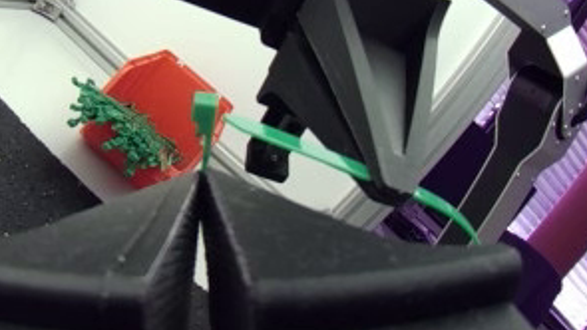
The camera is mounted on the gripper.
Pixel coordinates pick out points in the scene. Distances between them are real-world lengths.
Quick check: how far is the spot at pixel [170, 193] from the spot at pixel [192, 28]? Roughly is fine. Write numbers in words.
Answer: Seventy-six centimetres
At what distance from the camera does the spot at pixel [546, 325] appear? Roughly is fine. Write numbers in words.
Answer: Two hundred sixty-eight centimetres
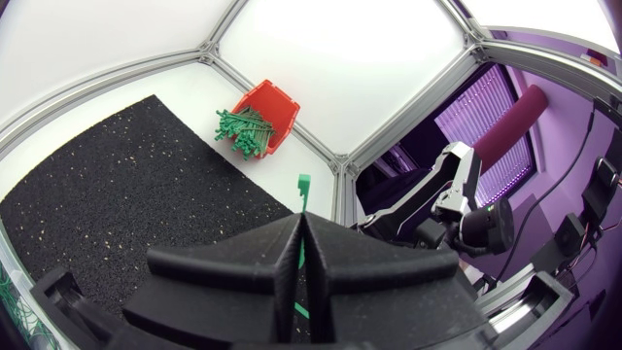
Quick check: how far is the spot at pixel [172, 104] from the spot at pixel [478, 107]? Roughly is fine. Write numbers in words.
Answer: Three hundred ten centimetres
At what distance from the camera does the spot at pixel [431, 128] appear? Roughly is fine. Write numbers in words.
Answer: One hundred seventy-nine centimetres
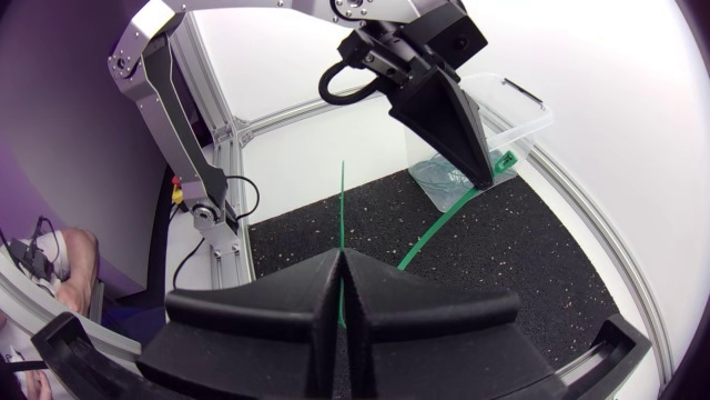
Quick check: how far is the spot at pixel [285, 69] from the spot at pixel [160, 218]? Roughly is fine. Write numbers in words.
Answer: One hundred fifty-two centimetres
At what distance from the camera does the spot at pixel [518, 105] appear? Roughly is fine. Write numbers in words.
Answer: Forty-two centimetres
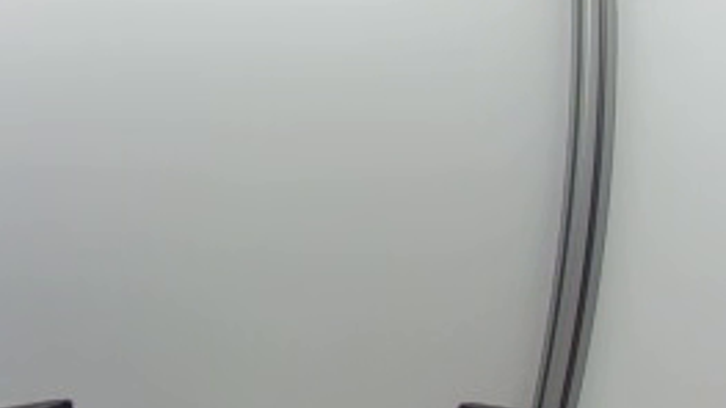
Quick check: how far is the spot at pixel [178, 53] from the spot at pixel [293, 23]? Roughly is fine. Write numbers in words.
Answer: Twelve centimetres
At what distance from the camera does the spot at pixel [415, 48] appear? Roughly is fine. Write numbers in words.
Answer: Sixty-six centimetres
